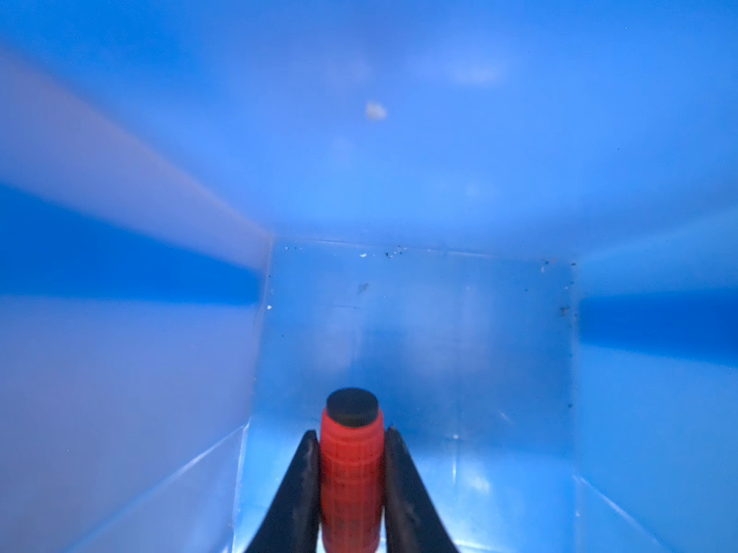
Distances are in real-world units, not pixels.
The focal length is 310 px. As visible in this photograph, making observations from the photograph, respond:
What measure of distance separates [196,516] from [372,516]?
60 millimetres

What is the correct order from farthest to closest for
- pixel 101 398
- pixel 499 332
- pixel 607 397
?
pixel 499 332 > pixel 607 397 > pixel 101 398

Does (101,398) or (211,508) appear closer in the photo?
(101,398)

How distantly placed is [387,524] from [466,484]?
0.188ft

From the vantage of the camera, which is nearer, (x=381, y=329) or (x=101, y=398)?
(x=101, y=398)

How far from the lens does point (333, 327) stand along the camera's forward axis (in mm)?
130

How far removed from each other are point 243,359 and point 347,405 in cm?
5.5

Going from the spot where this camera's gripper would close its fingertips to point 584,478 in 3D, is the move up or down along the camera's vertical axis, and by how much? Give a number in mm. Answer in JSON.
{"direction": "down", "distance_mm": 18}

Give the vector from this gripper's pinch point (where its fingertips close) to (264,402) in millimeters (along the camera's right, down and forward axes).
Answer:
(-38, 1, 33)

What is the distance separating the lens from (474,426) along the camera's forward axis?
0.404ft

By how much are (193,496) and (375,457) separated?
62 mm

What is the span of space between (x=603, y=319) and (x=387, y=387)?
0.259 feet

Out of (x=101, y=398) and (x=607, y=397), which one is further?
(x=607, y=397)

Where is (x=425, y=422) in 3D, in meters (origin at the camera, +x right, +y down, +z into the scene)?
(0.021, 0.054, 0.124)

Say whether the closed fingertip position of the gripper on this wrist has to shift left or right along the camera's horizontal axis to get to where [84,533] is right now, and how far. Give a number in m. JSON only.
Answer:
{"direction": "left", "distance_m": 0.052}

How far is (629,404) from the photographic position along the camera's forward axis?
0.315ft

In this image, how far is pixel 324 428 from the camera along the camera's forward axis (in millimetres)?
82

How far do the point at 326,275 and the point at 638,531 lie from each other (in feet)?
0.397

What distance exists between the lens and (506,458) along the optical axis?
0.398 ft

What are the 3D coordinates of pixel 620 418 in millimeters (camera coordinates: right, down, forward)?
(76, 41, 100)

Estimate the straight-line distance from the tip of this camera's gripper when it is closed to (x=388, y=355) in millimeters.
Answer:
40

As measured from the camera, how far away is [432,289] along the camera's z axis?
12.9 cm

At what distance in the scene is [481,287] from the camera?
128 millimetres

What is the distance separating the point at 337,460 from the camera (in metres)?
0.080

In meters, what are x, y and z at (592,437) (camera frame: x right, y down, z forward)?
(0.076, 0.051, 0.111)

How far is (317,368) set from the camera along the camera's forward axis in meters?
0.129

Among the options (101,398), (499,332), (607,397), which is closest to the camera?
(101,398)
